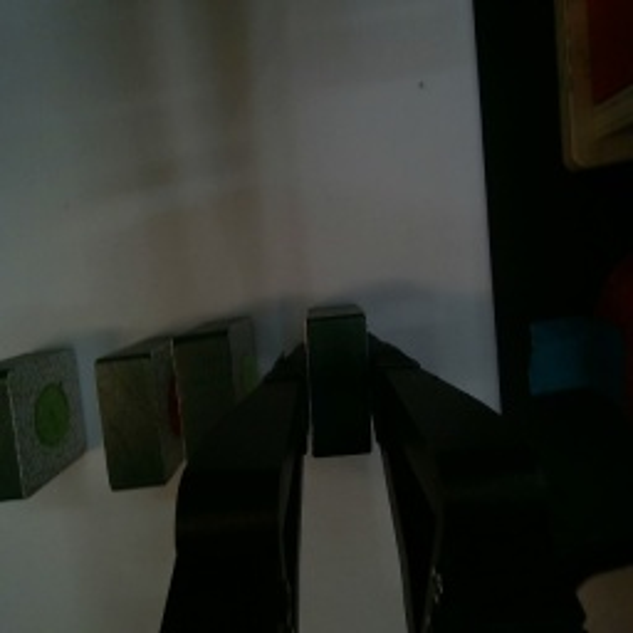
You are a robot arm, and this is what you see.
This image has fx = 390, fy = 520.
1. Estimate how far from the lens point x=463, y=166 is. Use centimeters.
About 16.3 centimeters.
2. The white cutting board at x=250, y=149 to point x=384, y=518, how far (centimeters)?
About 13.5 centimeters.
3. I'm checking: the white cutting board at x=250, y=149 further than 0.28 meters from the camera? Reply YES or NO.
NO.
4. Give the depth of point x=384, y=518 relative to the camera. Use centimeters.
About 17.4 centimeters.
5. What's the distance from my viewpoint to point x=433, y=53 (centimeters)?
About 16.0 centimeters.
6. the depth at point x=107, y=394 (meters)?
About 0.140 meters.
